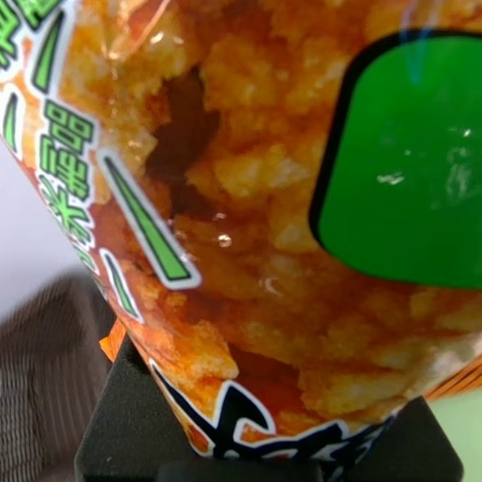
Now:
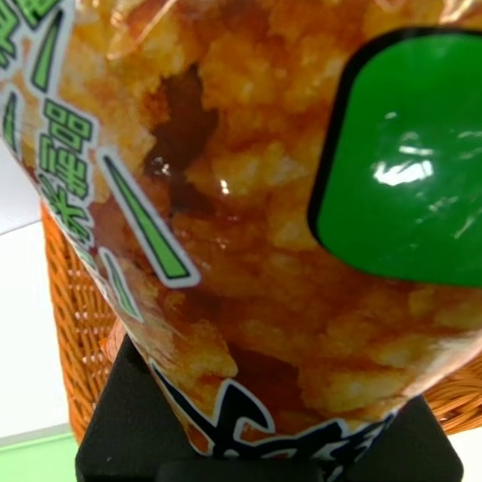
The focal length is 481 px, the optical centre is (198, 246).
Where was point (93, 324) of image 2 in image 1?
hidden
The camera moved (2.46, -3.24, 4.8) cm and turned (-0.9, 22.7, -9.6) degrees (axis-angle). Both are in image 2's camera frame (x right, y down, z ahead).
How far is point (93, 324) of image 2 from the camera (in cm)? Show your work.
In image 1: hidden, so can't triangulate
Depth ≈ 27.7 cm
